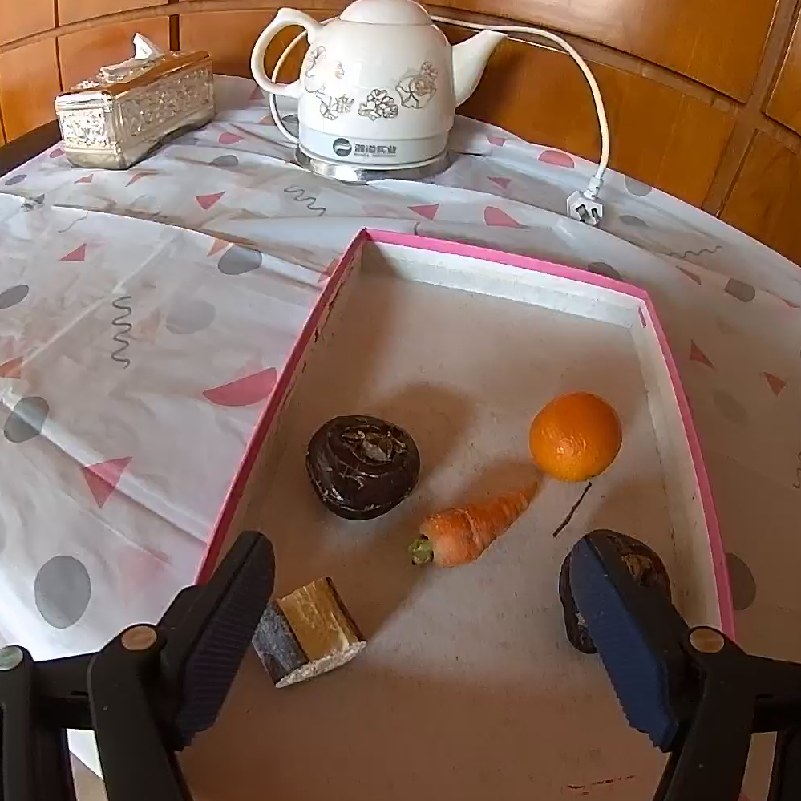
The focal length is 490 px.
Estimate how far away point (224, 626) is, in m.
0.080
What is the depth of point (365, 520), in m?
0.191
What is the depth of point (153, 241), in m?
0.309
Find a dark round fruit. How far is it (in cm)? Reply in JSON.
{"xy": [362, 463], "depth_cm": 18.1}
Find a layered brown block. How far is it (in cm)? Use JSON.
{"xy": [310, 627], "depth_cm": 13.3}
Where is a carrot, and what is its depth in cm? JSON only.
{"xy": [474, 525], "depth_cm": 17.4}
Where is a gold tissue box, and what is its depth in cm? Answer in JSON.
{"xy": [134, 107], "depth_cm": 38.0}
